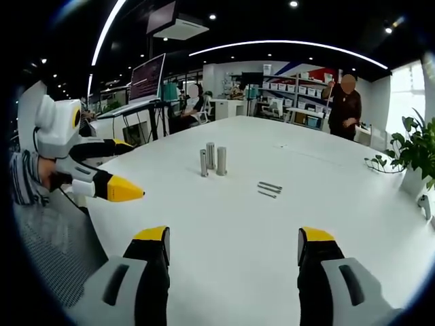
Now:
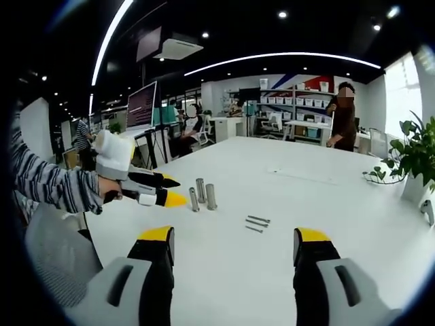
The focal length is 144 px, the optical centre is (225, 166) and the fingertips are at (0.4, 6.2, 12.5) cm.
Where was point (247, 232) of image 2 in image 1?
[260, 197]
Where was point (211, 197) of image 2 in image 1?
[222, 161]
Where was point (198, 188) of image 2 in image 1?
[208, 153]
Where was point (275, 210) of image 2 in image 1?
[285, 179]
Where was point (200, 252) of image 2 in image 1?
[212, 216]
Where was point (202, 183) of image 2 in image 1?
[213, 148]
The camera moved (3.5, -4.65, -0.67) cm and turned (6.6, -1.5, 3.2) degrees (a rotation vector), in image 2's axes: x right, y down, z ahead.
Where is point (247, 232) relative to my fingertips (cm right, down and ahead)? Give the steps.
In image 1: (260, 197)
Lens distortion: small
With the camera's turn undone = (260, 197) rotated by (-6.6, 1.5, -3.2) degrees = (267, 213)
Parallax in x = 267 - 247 = 20 px
Pixels from centre = 267 - 225 = 42 px
Depth = (focal length · move right - pixels from centre · move ahead) / parallax = (144 · 3.5 - 42 · (-0.67)) / 20 = (504 - (-28.14)) / 20 = 532.14 / 20 = 26.6 cm
Right of the camera ≈ 4.4 cm
Down from the camera ≈ 13.4 cm
Offset = (right, down, depth) - fingertips = (4.4, 13.4, 26.6) - (0.4, 6.2, 12.5) = (4.0, 7.2, 14.1) cm
Would the fingertips close on that exact spot? no
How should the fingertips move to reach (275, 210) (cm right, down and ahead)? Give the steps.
In image 1: (285, 179)
Lens distortion: small
With the camera's turn undone = (285, 179) rotated by (-6.6, 1.5, -3.2) degrees = (292, 193)
Parallax in x = 292 - 275 = 17 px
Pixels from centre = 292 - 225 = 67 px
Depth = (focal length · move right - pixels from centre · move ahead) / parallax = (144 · 3.5 - 67 · (-0.67)) / 17 = (504 - (-44.89)) / 17 = 548.89 / 17 = 32.3 cm
Right of the camera ≈ 12.0 cm
Down from the camera ≈ 10.7 cm
Offset = (right, down, depth) - fingertips = (12.0, 10.7, 32.3) - (0.4, 6.2, 12.5) = (11.6, 4.5, 19.8) cm
Would the fingertips close on that exact spot? no
